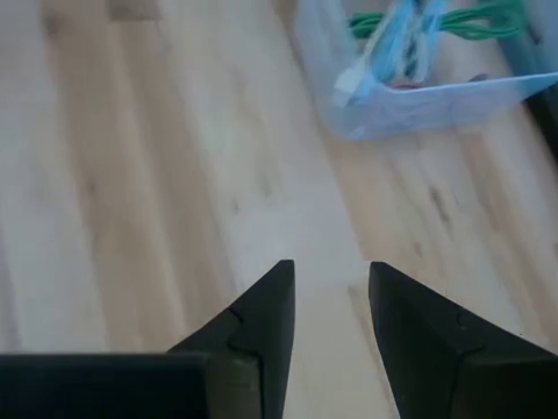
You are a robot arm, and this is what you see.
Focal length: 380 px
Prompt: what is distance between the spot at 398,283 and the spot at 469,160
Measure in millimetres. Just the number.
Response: 278

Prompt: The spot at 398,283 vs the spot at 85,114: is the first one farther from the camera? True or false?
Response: false

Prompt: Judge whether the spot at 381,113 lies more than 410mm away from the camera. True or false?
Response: false

